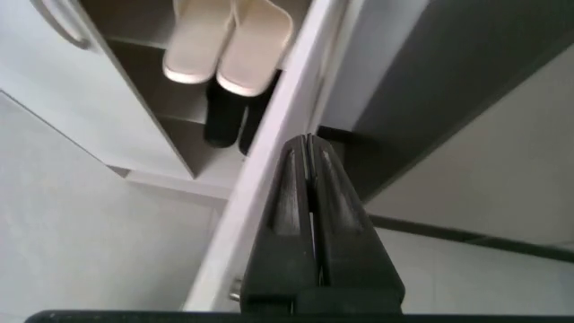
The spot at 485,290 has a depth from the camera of 96.3 cm.
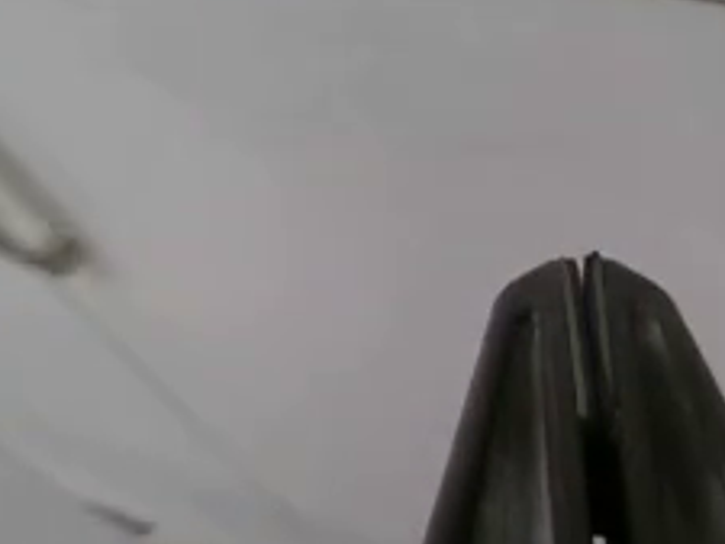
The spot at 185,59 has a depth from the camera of 23.0 cm.
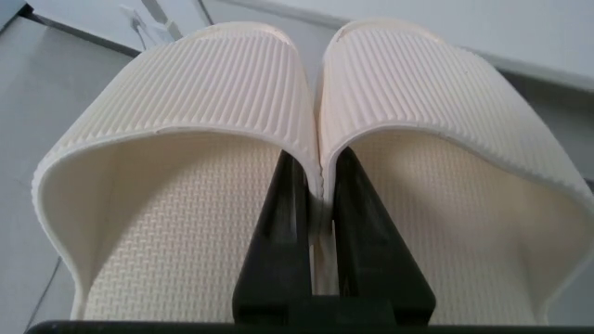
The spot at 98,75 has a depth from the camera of 145.8 cm.
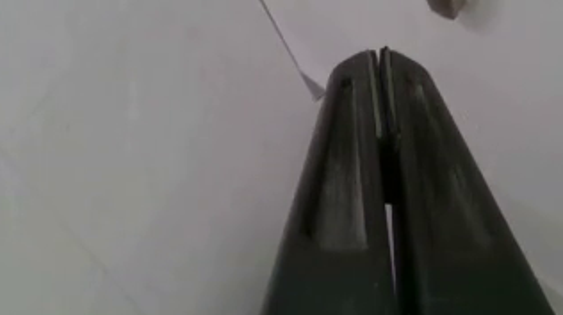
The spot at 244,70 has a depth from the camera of 106.5 cm.
